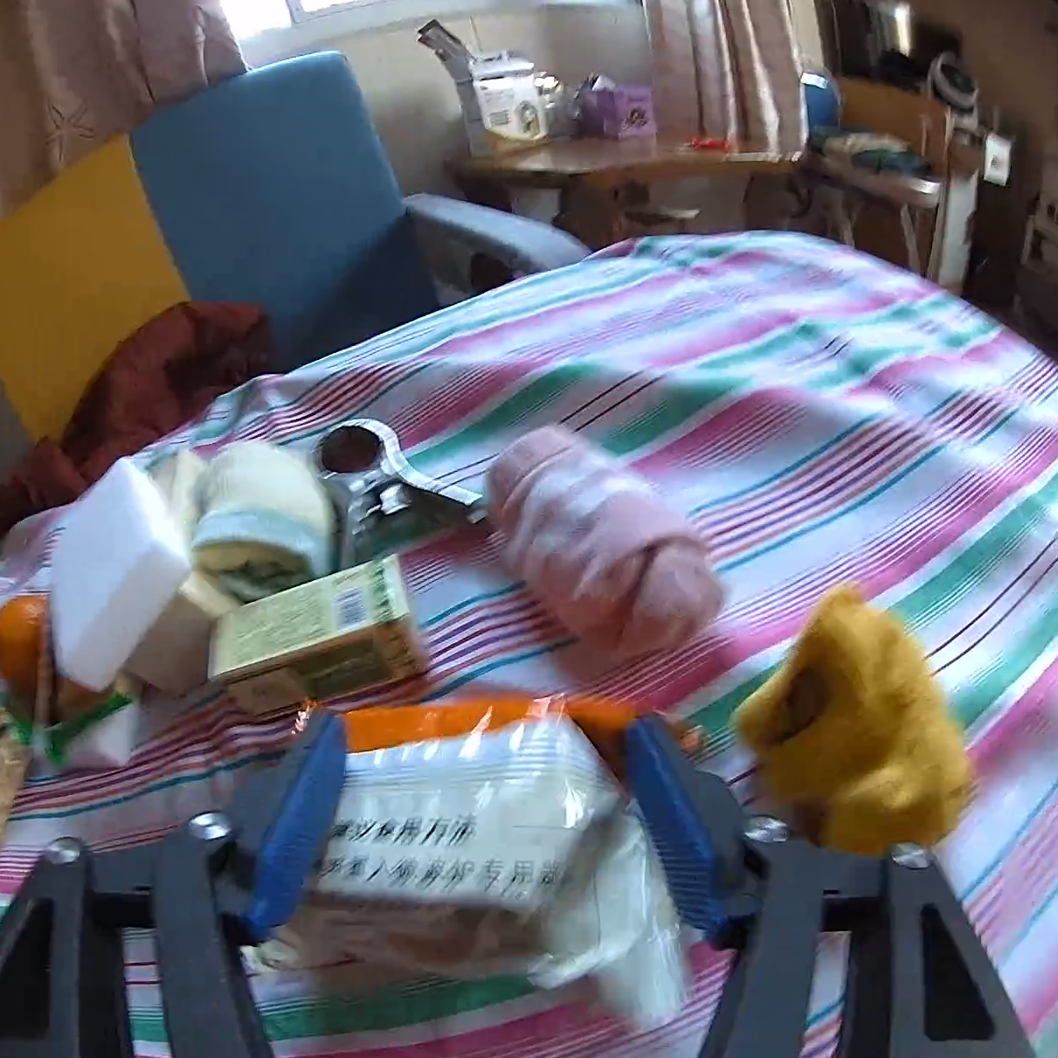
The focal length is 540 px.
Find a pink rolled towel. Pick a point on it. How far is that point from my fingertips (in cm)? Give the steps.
Where the fingertips would meet: at (487, 725), depth ≈ 12.9 cm
Pink rolled towel: at (602, 536), depth ≈ 15.9 cm
Forward = object depth - fingertip depth = 15.9 - 12.9 = 3.0 cm
Right of the fingertips ≈ 3.5 cm
Down from the fingertips ≈ -4.9 cm
Total distance = √(forward² + right² + down²) = √(3.0² + 3.5² + (-4.9)²) = 6.7 cm
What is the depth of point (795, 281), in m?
0.32
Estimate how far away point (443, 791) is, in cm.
10.1
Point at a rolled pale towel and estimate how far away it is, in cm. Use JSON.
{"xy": [262, 524], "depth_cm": 18.9}
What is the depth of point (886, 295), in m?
0.29
